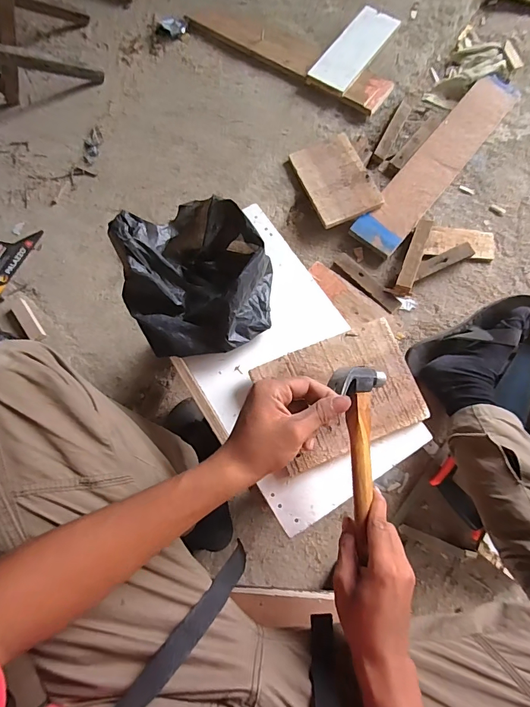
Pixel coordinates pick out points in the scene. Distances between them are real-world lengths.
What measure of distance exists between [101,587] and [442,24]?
1360 mm

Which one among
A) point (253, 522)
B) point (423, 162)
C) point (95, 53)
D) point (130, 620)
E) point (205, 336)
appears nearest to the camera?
point (130, 620)

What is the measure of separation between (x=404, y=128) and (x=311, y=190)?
12.05 inches

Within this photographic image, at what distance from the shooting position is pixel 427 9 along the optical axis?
0.98 meters

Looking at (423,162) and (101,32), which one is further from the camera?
(101,32)

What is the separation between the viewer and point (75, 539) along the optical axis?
314 millimetres

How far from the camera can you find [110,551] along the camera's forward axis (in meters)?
0.32

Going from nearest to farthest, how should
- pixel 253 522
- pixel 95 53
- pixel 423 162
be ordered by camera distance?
pixel 253 522 < pixel 423 162 < pixel 95 53

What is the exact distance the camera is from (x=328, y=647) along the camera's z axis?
1.328 feet

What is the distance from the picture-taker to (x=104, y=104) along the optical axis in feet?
3.07

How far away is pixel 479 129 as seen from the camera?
902mm

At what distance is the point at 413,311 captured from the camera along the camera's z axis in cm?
82.2

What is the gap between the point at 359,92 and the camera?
2.938 feet

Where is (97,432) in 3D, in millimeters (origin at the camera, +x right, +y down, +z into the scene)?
(-176, 83, 401)

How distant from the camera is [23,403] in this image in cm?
36.5

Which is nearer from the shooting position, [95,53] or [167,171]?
[167,171]

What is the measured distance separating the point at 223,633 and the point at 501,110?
1.17 metres

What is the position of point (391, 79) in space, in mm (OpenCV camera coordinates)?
(308, -666, 938)

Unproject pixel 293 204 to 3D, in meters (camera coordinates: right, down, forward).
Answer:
(0.063, -0.336, 0.867)

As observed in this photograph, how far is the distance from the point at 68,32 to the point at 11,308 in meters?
0.78

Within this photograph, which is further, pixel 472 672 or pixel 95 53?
pixel 95 53

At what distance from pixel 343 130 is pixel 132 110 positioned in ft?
1.69

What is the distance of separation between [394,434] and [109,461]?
0.35 m
